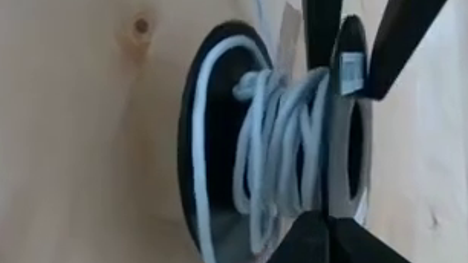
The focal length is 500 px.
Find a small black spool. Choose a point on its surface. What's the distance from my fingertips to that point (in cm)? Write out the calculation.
Where the fingertips would meet: pixel (330, 235), depth ~ 10.9 cm
Small black spool: pixel (237, 63), depth ~ 12.5 cm
Ahead = object depth - fingertip depth = 12.5 - 10.9 = 1.6 cm
Right of the fingertips ~ -2.2 cm
Down from the fingertips ~ -4.1 cm
Total distance = sqrt(ahead**2 + right**2 + down**2) = sqrt(1.6**2 + (-2.2)**2 + (-4.1)**2) = 4.9 cm
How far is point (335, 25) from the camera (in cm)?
12.1
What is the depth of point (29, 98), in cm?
12.2
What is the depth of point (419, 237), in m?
0.213
